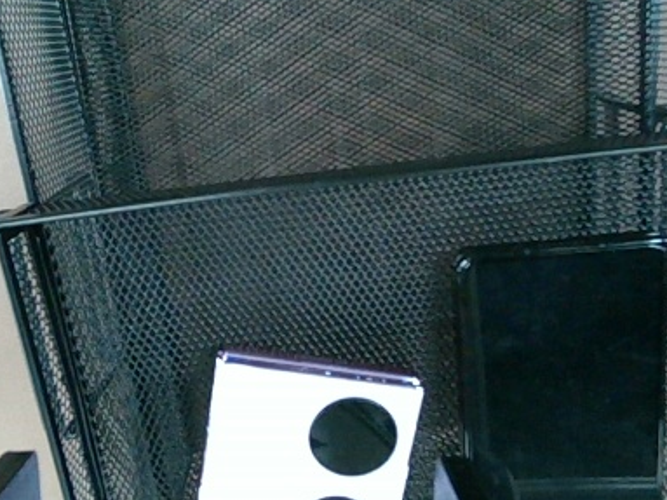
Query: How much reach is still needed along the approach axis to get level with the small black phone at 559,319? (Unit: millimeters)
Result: Approximately 74 millimeters.
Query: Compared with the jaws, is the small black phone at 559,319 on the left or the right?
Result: My answer: right.
